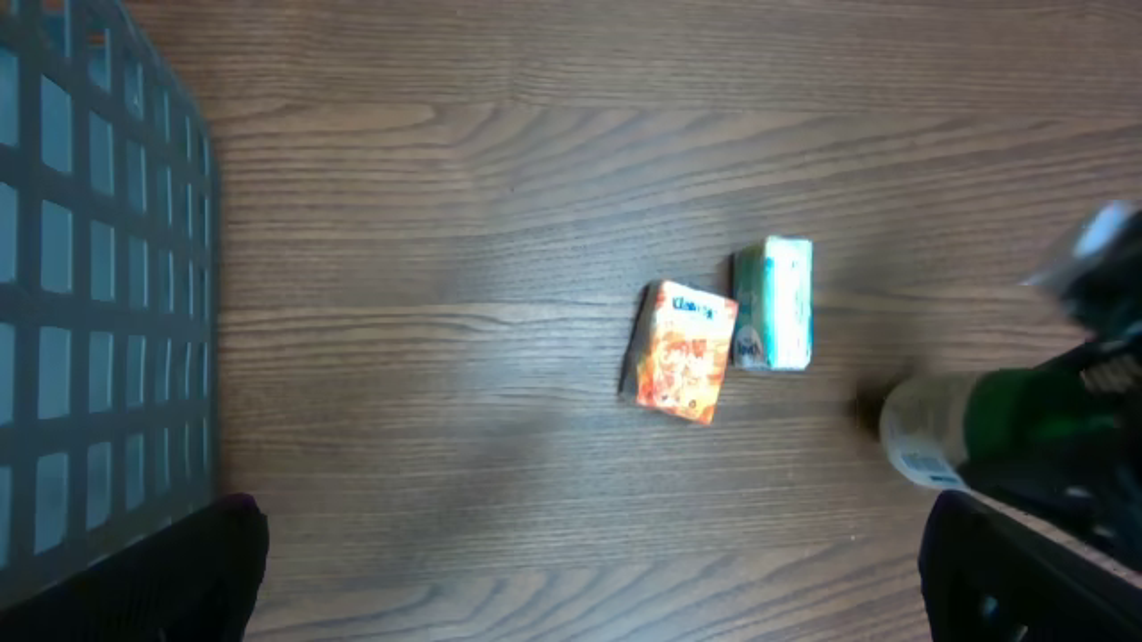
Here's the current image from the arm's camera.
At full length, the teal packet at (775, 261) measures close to 7.4 cm.
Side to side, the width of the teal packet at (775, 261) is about 4.0 cm.
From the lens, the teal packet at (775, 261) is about 32.4 cm away.
